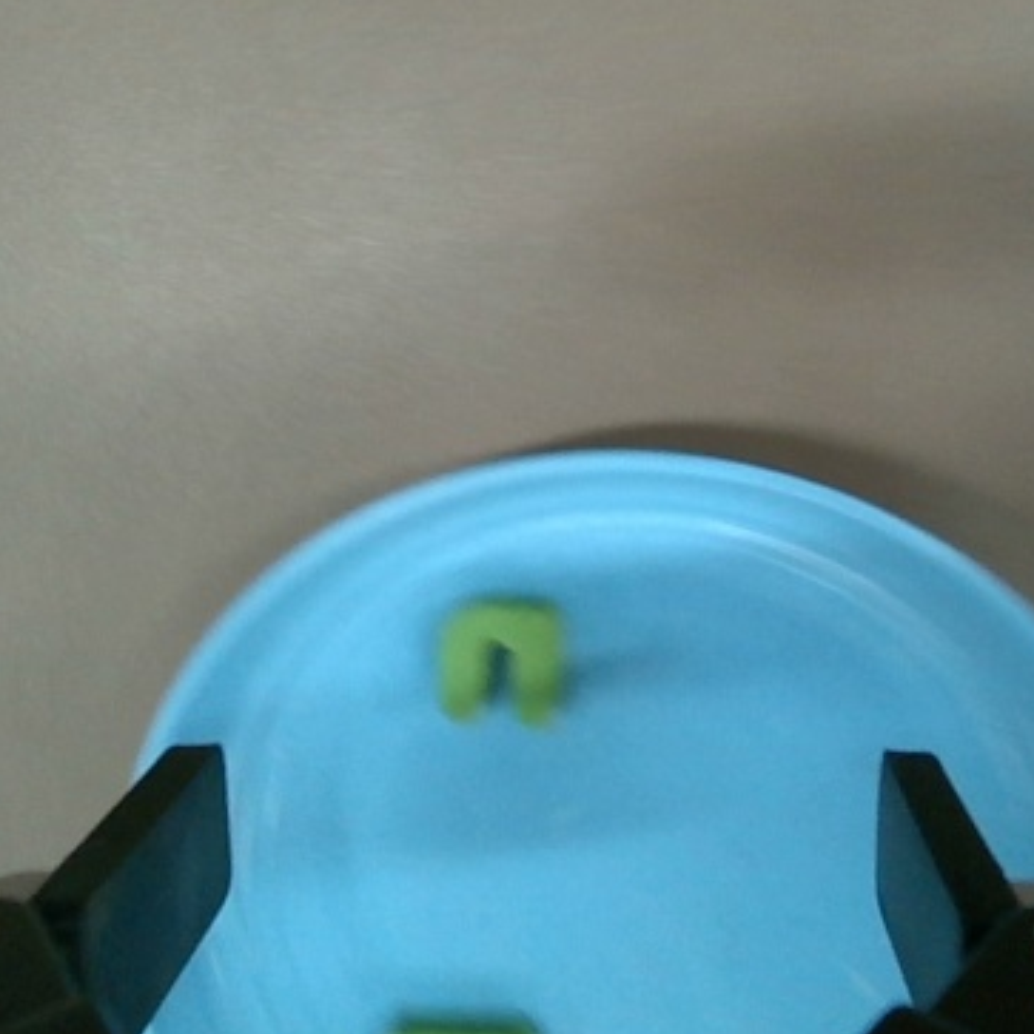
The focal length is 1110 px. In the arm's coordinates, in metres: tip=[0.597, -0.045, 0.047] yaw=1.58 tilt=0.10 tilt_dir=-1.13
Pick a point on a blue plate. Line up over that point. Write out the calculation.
Blue plate: pixel (702, 838)
Spot straight below the gripper: (592, 678)
Gap right in the image ~ 0.022 m
Gap up in the image ~ -0.034 m
Image right, in the arm's axes = (cos(yaw), sin(yaw)) = (cos(1.58), sin(1.58)) = (-0.009, 1.000)
Image up, in the arm's axes = (-sin(yaw), cos(yaw)) = (-1.000, -0.009)
Move = gap right * image right + gap up * image up = 0.022 * (-0.009, 1.000) + (-0.034) * (-1.000, -0.009) = (0.034, 0.022) m
Goal = tip + move = (0.597, -0.045) + (0.034, 0.022) = (0.631, -0.023) m
Length of the move = sqrt(0.034**2 + 0.022**2) = 0.040 m
Lined up before moving (within 0.02 m)? 0.040 >= 0.02, so no
